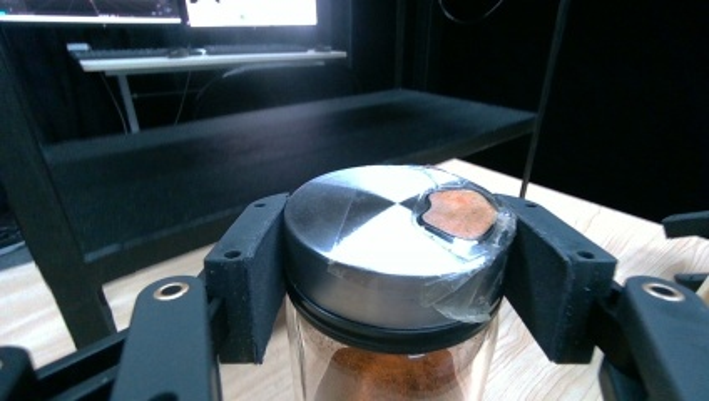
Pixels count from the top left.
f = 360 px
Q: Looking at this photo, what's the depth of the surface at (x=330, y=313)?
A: 7.6 centimeters
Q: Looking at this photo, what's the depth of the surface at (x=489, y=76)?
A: 123.4 centimeters
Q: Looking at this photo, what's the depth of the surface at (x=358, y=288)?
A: 7.1 centimeters
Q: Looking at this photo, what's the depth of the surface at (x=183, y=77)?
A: 154.2 centimeters
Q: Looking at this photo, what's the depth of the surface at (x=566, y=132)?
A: 105.2 centimeters
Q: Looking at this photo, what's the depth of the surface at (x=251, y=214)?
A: 9.0 centimeters
